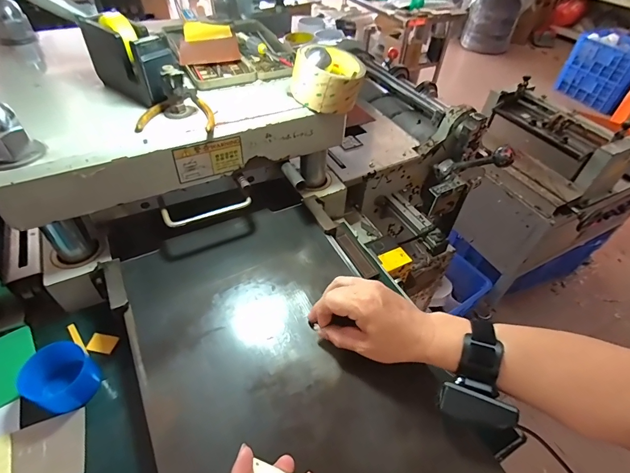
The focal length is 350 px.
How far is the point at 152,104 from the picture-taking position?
443mm

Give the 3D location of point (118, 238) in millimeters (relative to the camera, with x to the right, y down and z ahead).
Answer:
(-275, 3, 496)

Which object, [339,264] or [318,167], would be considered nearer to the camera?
[339,264]

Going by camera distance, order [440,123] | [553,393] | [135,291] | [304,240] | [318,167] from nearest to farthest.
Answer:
[553,393] → [135,291] → [304,240] → [318,167] → [440,123]

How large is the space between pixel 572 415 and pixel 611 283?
5.858 feet

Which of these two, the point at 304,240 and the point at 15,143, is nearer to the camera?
the point at 15,143

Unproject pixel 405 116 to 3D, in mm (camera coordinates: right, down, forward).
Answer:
(202, -268, 790)

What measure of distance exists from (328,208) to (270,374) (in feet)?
1.10

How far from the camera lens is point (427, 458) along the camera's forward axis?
344mm

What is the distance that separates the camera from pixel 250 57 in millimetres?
573

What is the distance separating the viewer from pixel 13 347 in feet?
1.47

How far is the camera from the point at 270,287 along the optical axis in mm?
458

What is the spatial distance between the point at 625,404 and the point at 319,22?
3.575 ft

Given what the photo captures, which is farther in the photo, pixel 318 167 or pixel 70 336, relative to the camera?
pixel 318 167

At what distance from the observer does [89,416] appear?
15.83 inches

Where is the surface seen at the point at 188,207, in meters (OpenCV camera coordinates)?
(-0.175, -0.040, 0.488)

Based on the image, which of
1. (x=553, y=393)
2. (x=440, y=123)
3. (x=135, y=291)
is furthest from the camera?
(x=440, y=123)

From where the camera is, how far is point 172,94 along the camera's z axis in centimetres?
42.2

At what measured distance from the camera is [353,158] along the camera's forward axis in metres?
0.66

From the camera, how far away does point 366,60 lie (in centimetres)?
90.0

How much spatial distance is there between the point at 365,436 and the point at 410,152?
50.6cm

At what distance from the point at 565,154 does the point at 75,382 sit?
1.41 metres

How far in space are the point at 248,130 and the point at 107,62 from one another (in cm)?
20.9
